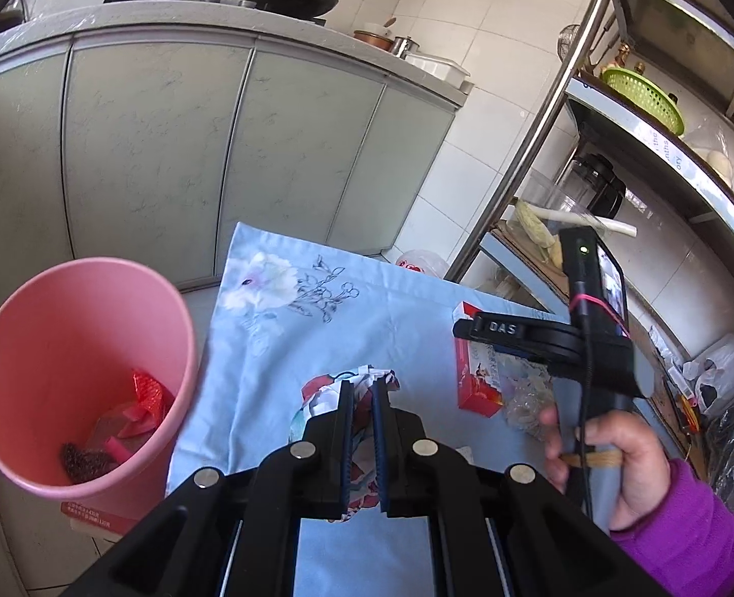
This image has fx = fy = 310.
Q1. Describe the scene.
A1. A gripper reaches toward a crumpled printed item on a cloth-covered surface in what looks like a kitchen. A bin stands to the left, with cabinets behind and a rack of shelves to the right. A hand holds a device with a small screen at the right side.

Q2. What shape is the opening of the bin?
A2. Round.

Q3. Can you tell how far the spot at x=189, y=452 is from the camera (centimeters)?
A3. 15.2 centimetres

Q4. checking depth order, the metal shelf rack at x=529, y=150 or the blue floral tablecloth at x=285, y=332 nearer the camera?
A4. the blue floral tablecloth

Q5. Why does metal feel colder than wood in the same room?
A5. Metal conducts heat away from your skin faster than wood does.

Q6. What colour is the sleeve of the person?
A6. The sleeve is purple.

